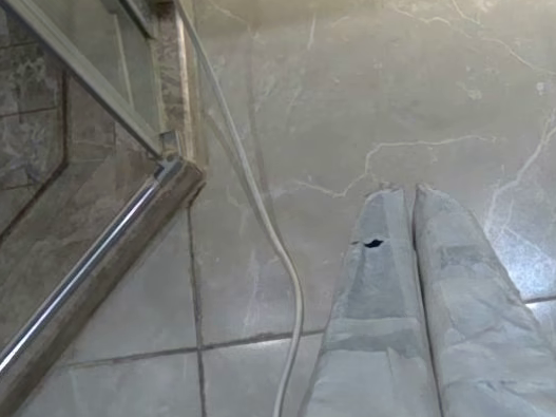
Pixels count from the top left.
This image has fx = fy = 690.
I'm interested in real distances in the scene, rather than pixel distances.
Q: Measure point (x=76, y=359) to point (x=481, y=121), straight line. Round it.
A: 45 centimetres.
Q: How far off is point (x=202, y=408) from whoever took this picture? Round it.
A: 61 centimetres.
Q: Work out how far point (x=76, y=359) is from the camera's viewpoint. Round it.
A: 64 centimetres.
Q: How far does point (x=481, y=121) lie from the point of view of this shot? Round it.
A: 66 centimetres.
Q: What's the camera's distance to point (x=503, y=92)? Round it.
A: 67 centimetres.
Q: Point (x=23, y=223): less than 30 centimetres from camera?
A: No.
